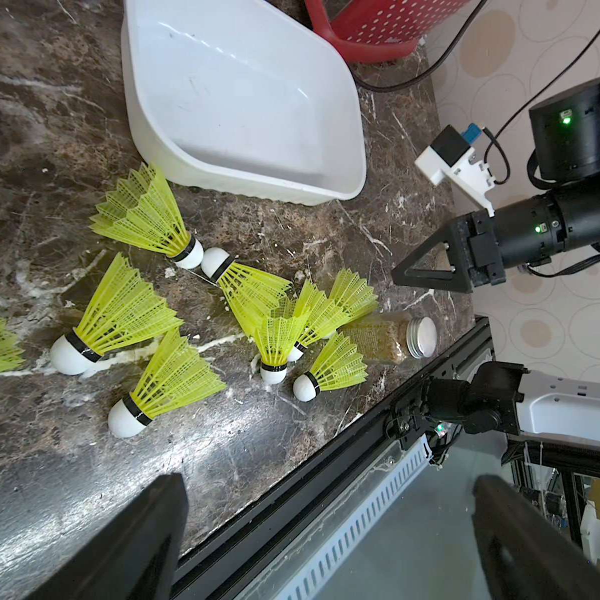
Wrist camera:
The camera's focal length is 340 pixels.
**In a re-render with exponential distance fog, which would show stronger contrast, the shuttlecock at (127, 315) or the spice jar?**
the shuttlecock

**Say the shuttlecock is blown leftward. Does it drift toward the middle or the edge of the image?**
the edge

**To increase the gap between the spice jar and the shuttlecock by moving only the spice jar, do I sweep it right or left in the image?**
right

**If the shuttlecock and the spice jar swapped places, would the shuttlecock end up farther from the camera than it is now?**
yes

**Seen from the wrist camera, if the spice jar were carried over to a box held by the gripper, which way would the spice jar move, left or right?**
left

